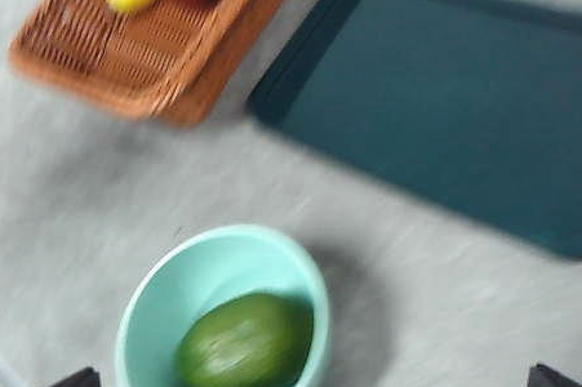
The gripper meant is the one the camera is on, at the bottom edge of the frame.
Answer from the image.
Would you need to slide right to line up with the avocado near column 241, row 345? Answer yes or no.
no

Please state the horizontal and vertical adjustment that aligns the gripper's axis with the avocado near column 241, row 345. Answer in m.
0.037 m to the left; 0.083 m down

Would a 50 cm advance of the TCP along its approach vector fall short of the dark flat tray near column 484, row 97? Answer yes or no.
no

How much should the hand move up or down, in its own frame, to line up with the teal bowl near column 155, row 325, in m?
0.092 m down

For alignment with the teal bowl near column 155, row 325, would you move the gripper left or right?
left

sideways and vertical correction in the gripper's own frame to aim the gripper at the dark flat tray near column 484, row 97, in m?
0.109 m to the right; 0.025 m up

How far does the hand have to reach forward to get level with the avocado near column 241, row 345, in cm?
15.3 cm

